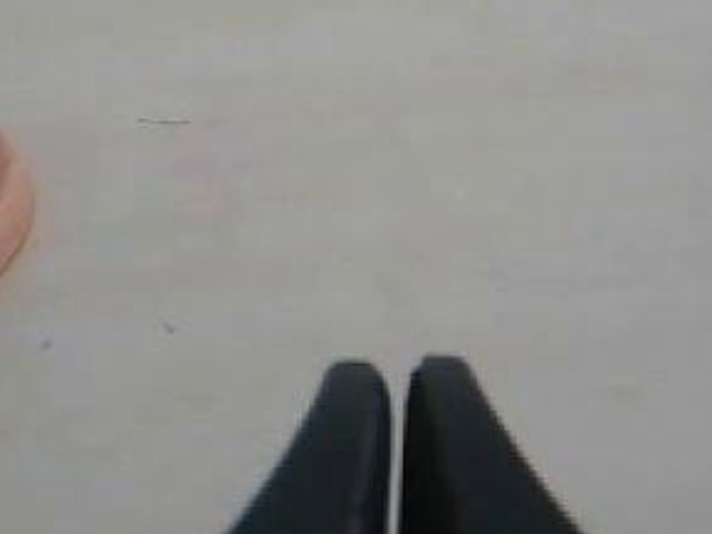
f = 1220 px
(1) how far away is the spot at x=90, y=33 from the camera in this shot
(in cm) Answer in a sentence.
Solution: In this image, the depth of the spot at x=90, y=33 is roughly 54.0 cm.
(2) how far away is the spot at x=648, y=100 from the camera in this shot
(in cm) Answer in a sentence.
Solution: In this image, the depth of the spot at x=648, y=100 is roughly 44.0 cm.
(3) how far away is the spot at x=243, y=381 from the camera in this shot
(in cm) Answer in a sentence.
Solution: In this image, the depth of the spot at x=243, y=381 is roughly 36.9 cm.
